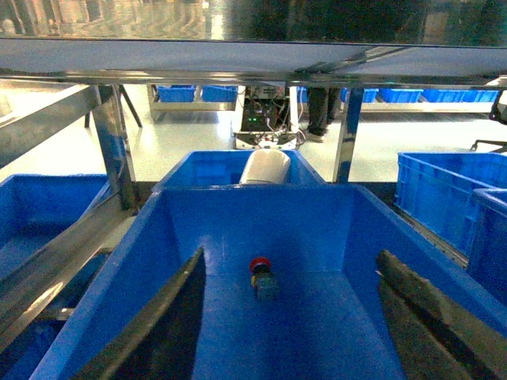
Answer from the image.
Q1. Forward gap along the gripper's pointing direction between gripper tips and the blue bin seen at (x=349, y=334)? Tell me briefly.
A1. Looks like 22.2 centimeters.

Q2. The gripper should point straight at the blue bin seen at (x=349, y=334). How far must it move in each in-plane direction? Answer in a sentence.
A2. Shift it 12.4 centimeters to the right and 34.2 centimeters down.

